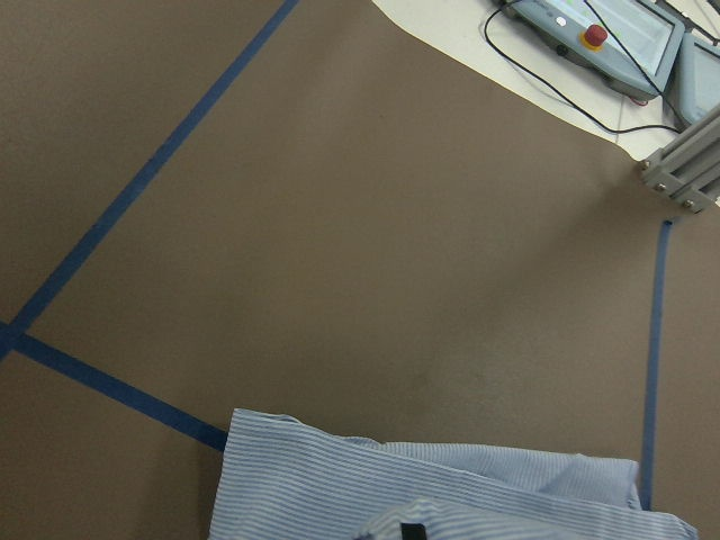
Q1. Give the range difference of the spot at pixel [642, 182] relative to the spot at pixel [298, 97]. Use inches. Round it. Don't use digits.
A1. three inches

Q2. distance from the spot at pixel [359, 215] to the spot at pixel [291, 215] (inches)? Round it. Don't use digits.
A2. two inches

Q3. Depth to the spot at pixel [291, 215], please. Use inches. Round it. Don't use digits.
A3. fourteen inches

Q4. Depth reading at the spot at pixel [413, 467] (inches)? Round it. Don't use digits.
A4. twelve inches

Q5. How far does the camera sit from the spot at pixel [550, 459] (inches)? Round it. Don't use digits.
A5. thirteen inches

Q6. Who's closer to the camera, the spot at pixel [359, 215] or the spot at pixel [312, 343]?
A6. the spot at pixel [312, 343]

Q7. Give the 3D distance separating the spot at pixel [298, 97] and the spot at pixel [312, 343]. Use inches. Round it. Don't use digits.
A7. eight inches

